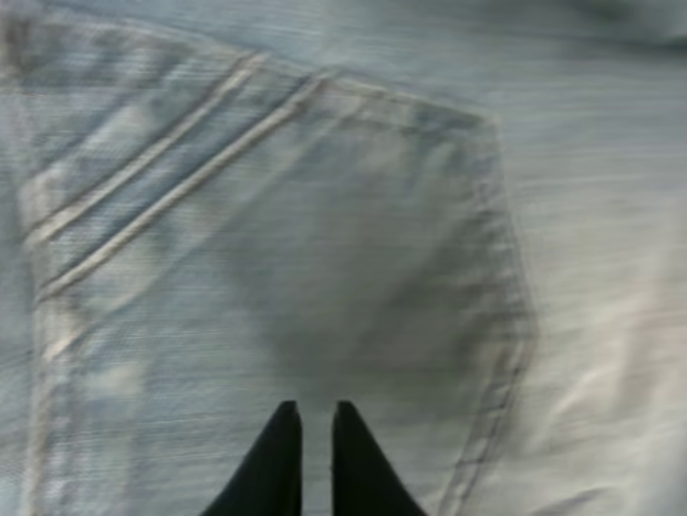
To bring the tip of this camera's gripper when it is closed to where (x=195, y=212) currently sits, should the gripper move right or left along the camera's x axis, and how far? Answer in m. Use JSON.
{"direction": "left", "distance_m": 0.035}

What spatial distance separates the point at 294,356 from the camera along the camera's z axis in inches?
5.75

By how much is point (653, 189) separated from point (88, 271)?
196mm

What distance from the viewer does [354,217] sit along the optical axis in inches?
5.56

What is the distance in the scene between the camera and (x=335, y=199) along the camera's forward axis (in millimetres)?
138

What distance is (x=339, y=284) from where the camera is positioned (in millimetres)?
145

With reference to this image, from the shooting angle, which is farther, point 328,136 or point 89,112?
point 328,136

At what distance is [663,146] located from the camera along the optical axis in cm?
17.6

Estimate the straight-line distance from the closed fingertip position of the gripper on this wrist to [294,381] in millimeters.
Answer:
54

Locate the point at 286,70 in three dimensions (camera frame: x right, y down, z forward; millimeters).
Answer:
(-15, -50, 124)

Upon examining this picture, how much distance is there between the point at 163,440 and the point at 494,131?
0.140 metres

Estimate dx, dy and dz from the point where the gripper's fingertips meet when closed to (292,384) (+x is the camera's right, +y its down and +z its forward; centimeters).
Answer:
(-1.1, 0.7, 5.3)

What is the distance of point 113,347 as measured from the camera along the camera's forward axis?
4.98 inches

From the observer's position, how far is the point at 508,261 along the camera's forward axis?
0.165m

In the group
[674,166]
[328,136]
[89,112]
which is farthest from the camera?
[674,166]

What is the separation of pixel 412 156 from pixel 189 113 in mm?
66

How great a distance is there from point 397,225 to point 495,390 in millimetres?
80

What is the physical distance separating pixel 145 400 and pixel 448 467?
4.56 inches

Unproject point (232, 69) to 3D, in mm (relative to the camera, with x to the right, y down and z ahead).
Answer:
(-29, -49, 119)

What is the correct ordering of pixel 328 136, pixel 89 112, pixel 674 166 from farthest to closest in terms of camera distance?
pixel 674 166
pixel 328 136
pixel 89 112

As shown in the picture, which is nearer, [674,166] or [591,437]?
[674,166]

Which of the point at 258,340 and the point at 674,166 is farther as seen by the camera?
the point at 674,166

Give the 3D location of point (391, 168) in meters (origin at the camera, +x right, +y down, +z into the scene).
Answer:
(0.014, -0.027, 0.141)

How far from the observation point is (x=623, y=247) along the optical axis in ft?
0.598

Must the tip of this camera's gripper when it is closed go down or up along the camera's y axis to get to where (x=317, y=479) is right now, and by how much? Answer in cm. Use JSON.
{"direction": "down", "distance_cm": 4.2}

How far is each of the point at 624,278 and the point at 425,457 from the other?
4.13 inches

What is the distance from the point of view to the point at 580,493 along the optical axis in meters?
0.210
